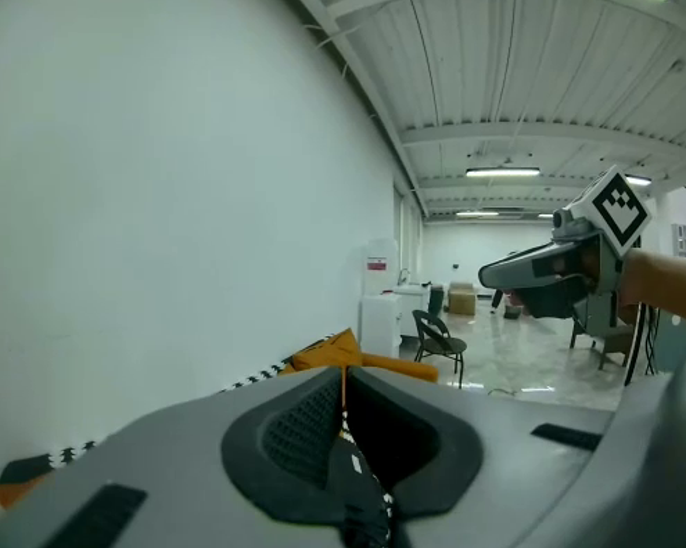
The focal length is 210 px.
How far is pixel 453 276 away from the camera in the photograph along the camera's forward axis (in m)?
4.746

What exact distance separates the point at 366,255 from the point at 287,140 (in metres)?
1.241

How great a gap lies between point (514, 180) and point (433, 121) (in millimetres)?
2529

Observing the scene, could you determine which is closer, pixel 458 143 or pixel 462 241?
pixel 458 143

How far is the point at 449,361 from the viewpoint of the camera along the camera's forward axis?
229.2cm

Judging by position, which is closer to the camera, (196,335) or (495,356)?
(196,335)

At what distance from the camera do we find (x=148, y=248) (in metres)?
0.478

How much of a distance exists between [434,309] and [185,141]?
411.8 centimetres

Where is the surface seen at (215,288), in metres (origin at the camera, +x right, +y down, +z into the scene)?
(-0.460, 0.055, 0.692)

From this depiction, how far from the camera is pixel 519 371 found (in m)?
1.906

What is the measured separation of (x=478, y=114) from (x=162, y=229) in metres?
3.282

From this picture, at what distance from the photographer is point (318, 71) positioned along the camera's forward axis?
3.851 feet

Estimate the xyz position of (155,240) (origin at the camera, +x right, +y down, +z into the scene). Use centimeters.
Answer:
(-55.3, -9.6, 49.5)

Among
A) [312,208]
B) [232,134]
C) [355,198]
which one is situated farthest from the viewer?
[355,198]

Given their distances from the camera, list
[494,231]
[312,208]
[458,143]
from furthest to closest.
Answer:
[494,231], [458,143], [312,208]

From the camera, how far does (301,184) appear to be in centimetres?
112.0

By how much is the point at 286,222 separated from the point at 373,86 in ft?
5.656

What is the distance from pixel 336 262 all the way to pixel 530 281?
1.340 metres

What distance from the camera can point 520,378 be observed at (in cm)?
177.1

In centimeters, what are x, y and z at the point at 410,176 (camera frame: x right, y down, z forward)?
(127.6, -182.9, 360.5)

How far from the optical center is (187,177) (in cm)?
56.6

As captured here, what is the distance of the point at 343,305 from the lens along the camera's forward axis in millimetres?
1599

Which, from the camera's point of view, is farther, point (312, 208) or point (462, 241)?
point (462, 241)
